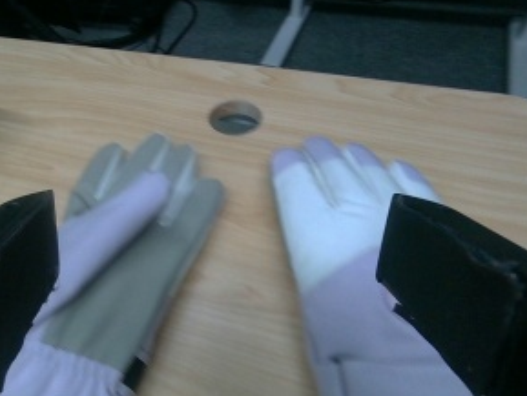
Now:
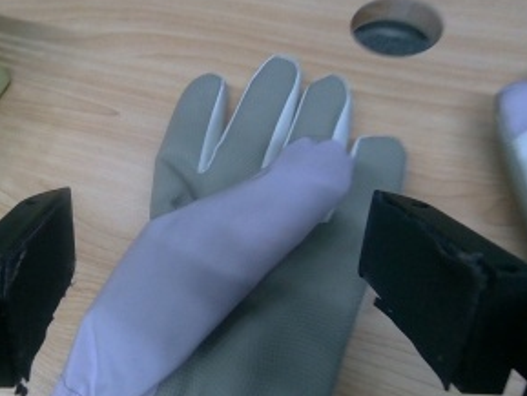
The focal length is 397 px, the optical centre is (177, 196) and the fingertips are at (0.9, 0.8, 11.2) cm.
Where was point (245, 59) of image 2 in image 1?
[140, 135]
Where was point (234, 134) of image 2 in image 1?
[122, 177]
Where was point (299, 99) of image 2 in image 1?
[165, 157]
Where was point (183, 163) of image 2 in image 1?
[87, 194]
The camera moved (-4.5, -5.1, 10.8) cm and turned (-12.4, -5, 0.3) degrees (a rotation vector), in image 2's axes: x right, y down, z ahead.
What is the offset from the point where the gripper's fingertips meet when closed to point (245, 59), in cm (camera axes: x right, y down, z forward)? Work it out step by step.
Match in image 1: (140, 135)
Lens distortion: small
Without the rotation = (140, 135) rotated by (12.4, 5, -0.3) degrees = (173, 43)
Parallax in x = 173 - 245 = -72 px
Pixels from centre = 173 - 177 = -4 px
Depth = (focal length * move right - pixels from centre * move ahead) / parallax = (397 * (-4.5) - (-4) * 10.8) / (-72) = (-1786.5 - (-43.2)) / (-72) = -1743.3 / (-72) = 24.2 cm
Right of the camera = (x - centre x) * depth / focal length = (245 - 177) * 24.2 / 397 = 4.1 cm
Down from the camera = (y - centre y) * depth / focal length = (59 - 196) * 24.2 / 397 = -8.4 cm
Offset = (right, down, depth) - fingertips = (4.1, -8.4, 24.2) - (0.9, 0.8, 11.2) = (3.2, -9.2, 13.0) cm
Between the fingers? no
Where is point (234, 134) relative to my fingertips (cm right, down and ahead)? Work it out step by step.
Match in image 1: (122, 177)
Lens distortion: small
Without the rotation = (122, 177) rotated by (12.4, 5, -0.3) degrees = (155, 89)
Parallax in x = 155 - 234 = -79 px
Pixels from centre = 155 - 177 = -22 px
Depth = (focal length * move right - pixels from centre * move ahead) / parallax = (397 * (-4.5) - (-22) * 10.8) / (-79) = (-1786.5 - (-237.6)) / (-79) = -1548.9 / (-79) = 19.6 cm
Right of the camera = (x - centre x) * depth / focal length = (234 - 177) * 19.6 / 397 = 2.8 cm
Down from the camera = (y - centre y) * depth / focal length = (134 - 196) * 19.6 / 397 = -3.1 cm
Offset = (right, down, depth) - fingertips = (2.8, -3.1, 19.6) - (0.9, 0.8, 11.2) = (1.9, -3.9, 8.4) cm
Between the fingers? no
